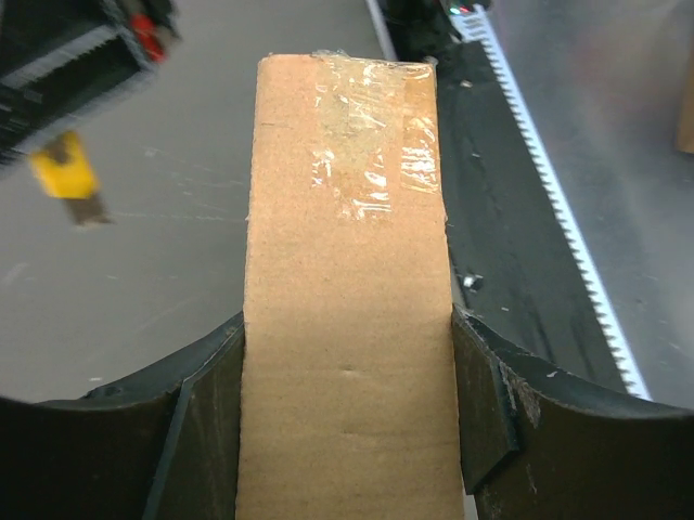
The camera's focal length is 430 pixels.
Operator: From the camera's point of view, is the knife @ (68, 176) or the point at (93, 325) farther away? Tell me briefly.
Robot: My answer is the point at (93, 325).
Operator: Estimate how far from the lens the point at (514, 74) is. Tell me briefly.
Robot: Somewhere near 48.1 centimetres.
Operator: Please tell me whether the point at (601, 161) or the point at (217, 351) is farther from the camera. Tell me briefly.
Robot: My answer is the point at (601, 161).
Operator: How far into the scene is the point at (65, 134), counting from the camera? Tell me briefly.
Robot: Roughly 19.2 centimetres.
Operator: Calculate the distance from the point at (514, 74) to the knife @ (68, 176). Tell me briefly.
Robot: Around 46.0 centimetres, point to point.
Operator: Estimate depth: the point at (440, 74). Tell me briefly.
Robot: Roughly 49.0 centimetres from the viewpoint.
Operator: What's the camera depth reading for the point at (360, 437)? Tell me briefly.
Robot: Roughly 11.0 centimetres from the viewpoint.
